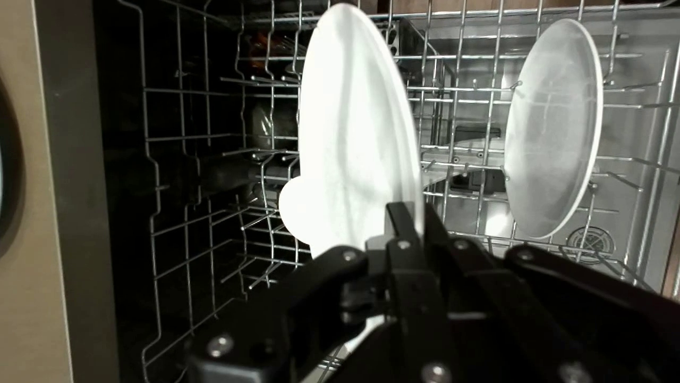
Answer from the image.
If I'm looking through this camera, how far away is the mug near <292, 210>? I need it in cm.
Somewhere near 43.0 centimeters.
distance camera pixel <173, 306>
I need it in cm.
51.9 centimeters or so.
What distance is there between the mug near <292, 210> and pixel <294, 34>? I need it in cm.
About 27.6 centimeters apart.
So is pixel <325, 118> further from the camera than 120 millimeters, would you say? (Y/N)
Y.
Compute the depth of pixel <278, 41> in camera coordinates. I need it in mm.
Around 561 millimeters.
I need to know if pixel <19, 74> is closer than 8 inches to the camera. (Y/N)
N.
